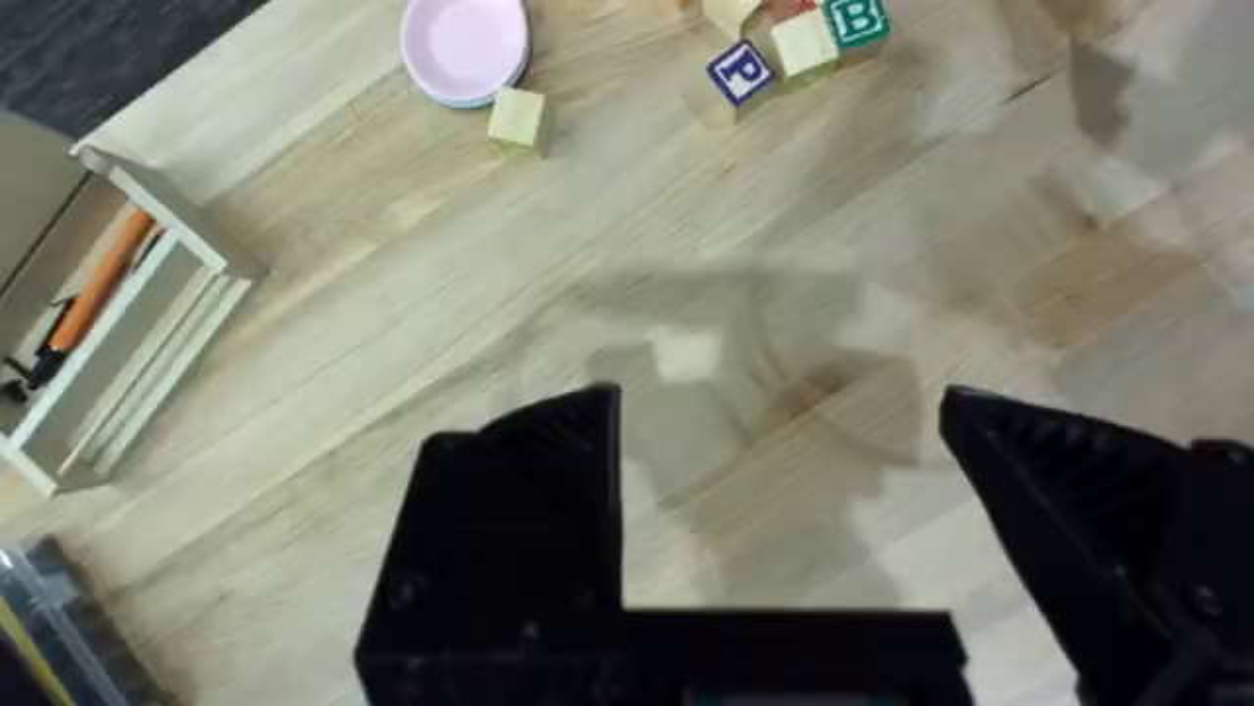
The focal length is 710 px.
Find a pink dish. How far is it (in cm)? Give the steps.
Pixel: (463, 36)
Opposite edges: (402, 53), (526, 53)
Span in the image = 526 - 402 = 124 px
Physical span ~ 7.9 cm
Distance = focal length * physical span / span in the image = 710 * 7.9 / 124 = 45.2 cm
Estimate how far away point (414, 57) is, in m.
0.45
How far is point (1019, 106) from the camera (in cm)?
41.4
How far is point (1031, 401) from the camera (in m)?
0.41
